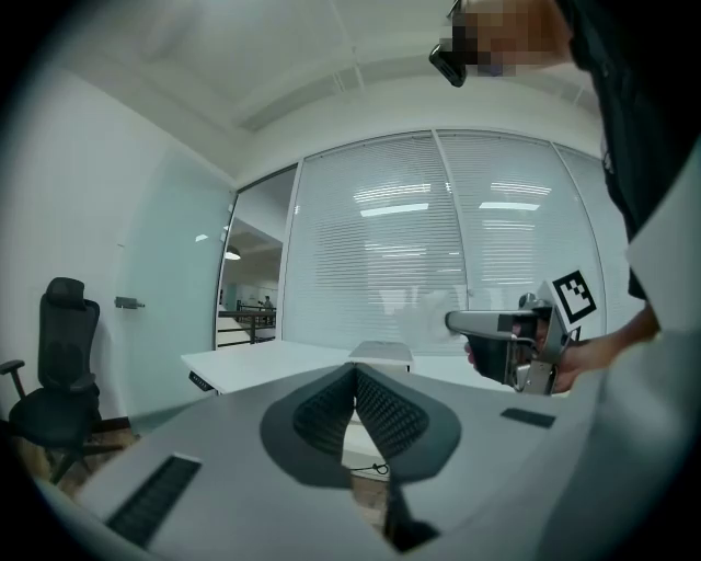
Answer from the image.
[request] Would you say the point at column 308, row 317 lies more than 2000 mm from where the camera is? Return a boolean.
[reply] false
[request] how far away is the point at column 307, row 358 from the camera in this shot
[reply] I'd estimate 67.9 cm.
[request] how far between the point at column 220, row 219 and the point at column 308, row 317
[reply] I get 139.0 cm.
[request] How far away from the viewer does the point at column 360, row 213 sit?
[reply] I'd say 97.1 cm.
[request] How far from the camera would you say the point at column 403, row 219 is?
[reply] Approximately 87.7 cm.
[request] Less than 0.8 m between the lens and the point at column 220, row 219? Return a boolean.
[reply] false
